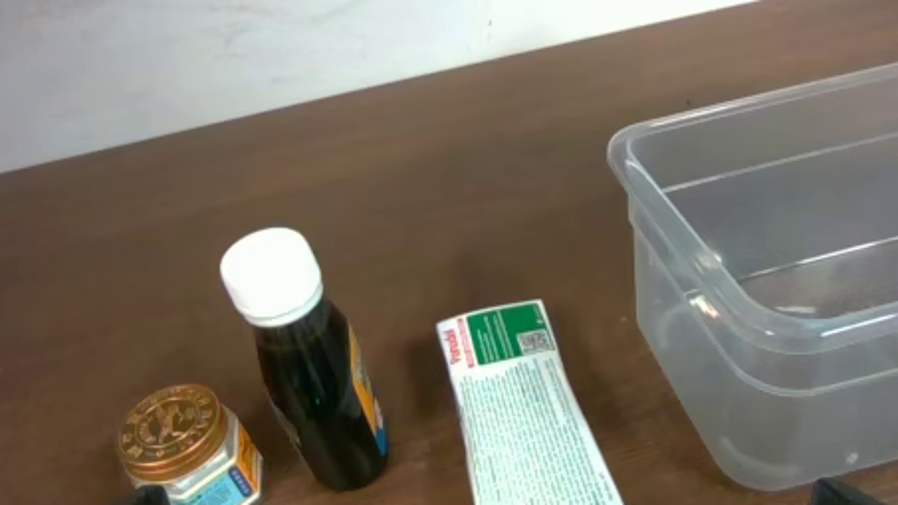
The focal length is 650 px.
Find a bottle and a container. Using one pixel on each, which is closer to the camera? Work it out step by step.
Bottle: pixel (306, 341), depth ≈ 22.1 cm
Container: pixel (883, 260), depth ≈ 33.1 cm
Comparison: 22.1 < 33.1
Answer: bottle
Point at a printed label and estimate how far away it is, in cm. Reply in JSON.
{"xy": [363, 389], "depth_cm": 25.2}
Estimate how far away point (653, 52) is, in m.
0.571
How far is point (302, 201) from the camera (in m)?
0.456
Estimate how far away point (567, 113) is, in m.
0.503
